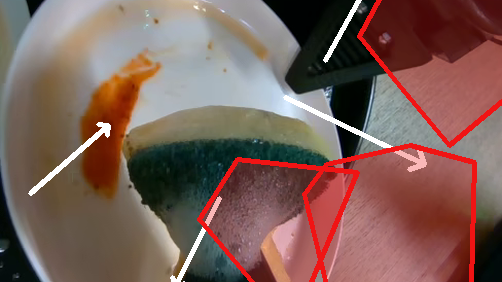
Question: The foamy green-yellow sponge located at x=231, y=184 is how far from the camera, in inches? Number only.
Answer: 2.9

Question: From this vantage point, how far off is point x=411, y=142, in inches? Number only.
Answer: 11.9

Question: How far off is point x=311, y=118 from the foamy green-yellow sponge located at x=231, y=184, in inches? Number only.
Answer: 6.7

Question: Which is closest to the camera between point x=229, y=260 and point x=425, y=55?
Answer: point x=229, y=260

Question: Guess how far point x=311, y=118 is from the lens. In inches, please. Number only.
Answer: 9.3

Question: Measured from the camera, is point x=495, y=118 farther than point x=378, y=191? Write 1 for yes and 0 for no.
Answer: 1

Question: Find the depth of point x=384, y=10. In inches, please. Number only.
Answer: 7.1

